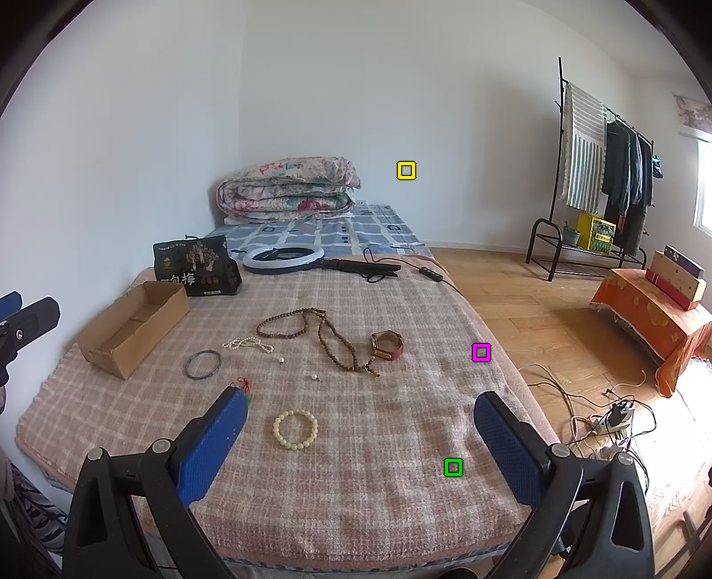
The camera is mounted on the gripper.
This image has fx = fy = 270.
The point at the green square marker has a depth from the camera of 26.7cm.
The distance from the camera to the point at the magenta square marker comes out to 43.7cm.
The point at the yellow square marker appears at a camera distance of 165.6cm.
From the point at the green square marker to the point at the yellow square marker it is 179.5cm.
